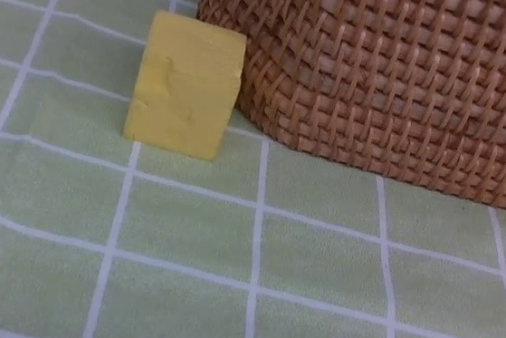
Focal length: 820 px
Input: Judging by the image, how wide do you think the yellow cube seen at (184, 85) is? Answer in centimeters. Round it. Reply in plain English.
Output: The real-world width of the yellow cube seen at (184, 85) is close to 3 centimeters.
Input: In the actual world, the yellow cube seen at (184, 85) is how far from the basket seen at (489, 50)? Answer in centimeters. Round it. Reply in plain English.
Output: The direct distance between the yellow cube seen at (184, 85) and the basket seen at (489, 50) works out to 10 centimeters.
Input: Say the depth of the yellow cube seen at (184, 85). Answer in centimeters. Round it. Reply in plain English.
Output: The z-distance from the camera to the yellow cube seen at (184, 85) is 27 centimeters.
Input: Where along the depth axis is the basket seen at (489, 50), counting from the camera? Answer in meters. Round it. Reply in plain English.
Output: The basket seen at (489, 50) is at a depth of 0.27 meters.
